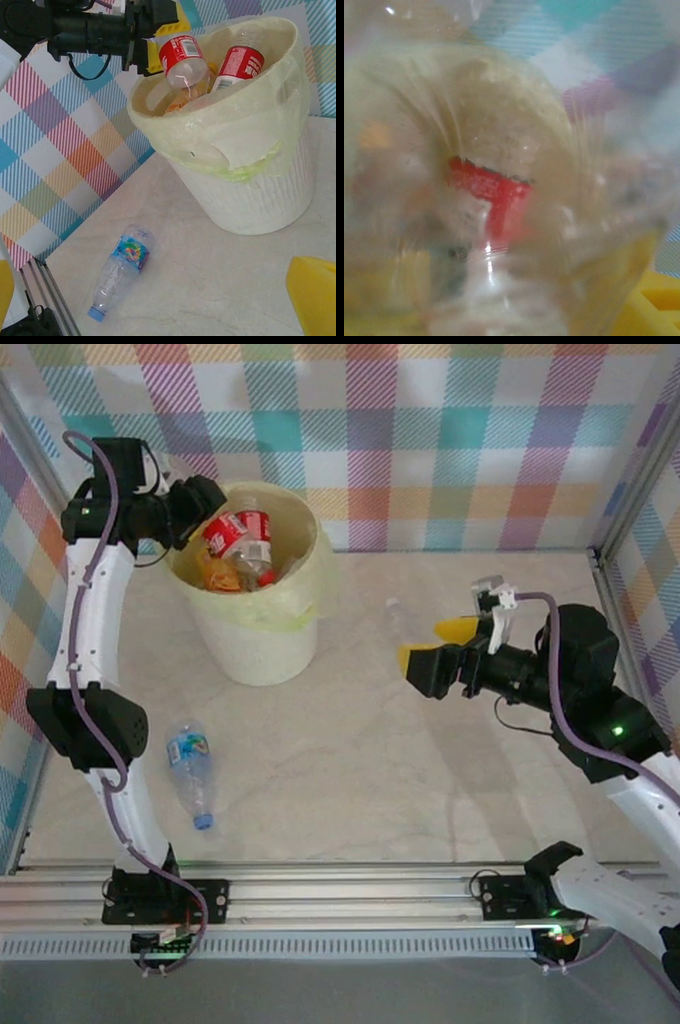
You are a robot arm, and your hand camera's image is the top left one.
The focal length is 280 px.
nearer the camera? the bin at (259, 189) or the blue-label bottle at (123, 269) bin
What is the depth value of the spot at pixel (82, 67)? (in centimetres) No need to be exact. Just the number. 74
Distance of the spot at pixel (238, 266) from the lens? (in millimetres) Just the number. 493
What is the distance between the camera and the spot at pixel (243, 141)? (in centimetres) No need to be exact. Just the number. 35
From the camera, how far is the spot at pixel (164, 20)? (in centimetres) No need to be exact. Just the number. 38
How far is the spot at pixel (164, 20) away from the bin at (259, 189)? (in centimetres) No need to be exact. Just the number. 28
